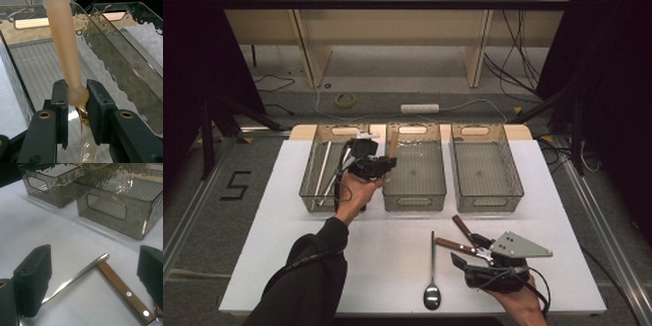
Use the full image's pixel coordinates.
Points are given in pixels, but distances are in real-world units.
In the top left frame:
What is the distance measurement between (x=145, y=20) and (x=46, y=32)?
0.247 m

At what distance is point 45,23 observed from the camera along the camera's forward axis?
280 millimetres

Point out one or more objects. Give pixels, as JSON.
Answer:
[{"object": "pale wooden handle", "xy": [64, 53]}]

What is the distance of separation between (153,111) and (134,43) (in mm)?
250

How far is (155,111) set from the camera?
8.02 inches

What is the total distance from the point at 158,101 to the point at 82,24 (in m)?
0.184

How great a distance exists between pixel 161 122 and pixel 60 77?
0.164m

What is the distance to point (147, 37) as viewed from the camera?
388 millimetres

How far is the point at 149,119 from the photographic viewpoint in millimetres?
216

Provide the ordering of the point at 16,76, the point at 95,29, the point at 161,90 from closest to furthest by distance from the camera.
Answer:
the point at 16,76
the point at 161,90
the point at 95,29

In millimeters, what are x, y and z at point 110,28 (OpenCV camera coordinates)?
(53, -97, 275)

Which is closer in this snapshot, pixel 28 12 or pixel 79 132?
pixel 79 132

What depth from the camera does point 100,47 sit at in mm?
259

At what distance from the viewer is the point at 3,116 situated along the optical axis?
19.4cm

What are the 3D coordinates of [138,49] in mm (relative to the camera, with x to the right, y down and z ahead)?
(144, -83, 398)

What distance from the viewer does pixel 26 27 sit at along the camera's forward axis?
0.263m

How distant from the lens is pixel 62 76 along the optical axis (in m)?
0.266

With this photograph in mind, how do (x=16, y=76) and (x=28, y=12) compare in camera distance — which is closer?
(x=16, y=76)
